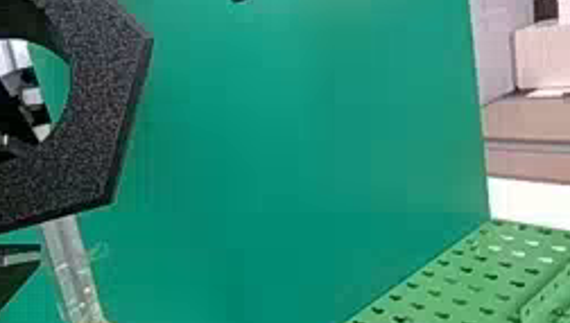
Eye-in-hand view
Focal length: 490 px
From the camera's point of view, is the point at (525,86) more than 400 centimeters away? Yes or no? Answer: no
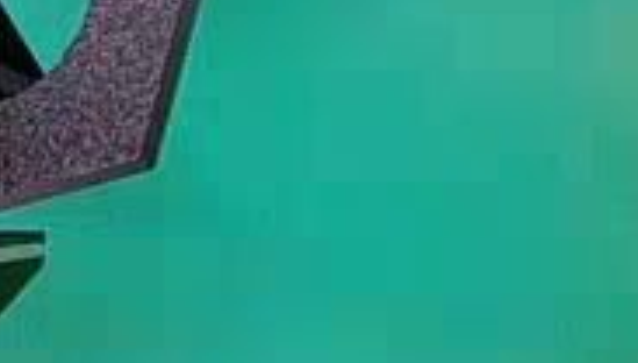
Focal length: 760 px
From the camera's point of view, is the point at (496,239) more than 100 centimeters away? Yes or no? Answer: no
